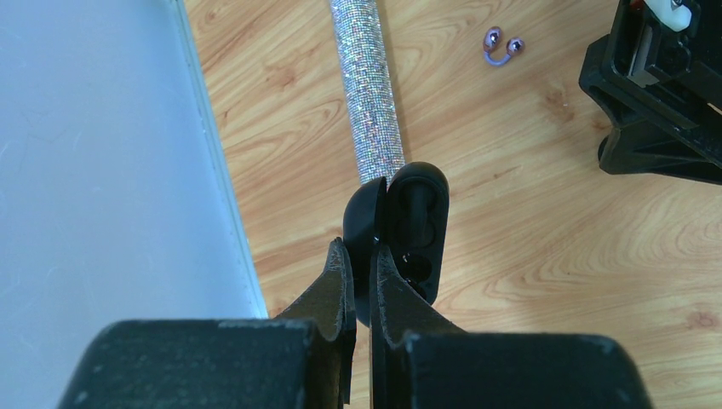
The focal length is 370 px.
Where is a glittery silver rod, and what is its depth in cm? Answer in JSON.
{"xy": [357, 25], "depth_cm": 30.3}
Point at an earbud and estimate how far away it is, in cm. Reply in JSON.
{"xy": [492, 38], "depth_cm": 28.0}
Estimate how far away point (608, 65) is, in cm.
14.2
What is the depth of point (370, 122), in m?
0.30
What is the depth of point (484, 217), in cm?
29.2
